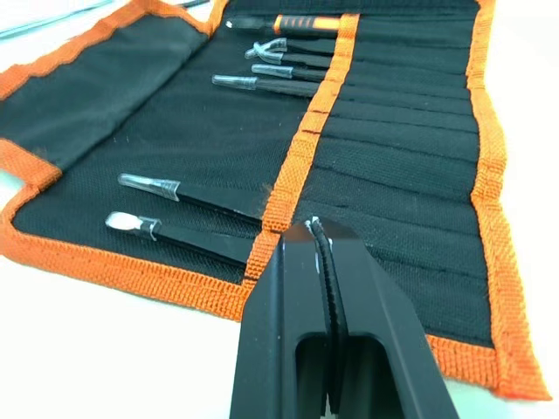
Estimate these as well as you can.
estimated depth of the surface at (x=186, y=156) (cm)	13.7
estimated depth of the surface at (x=107, y=22) (cm)	19.5
true distance the surface at (x=503, y=122) to the surface at (x=214, y=188) (cm)	11.5
depth reading for the surface at (x=196, y=80) (cm)	18.2
the surface at (x=503, y=122) distance from lens (cm)	13.6
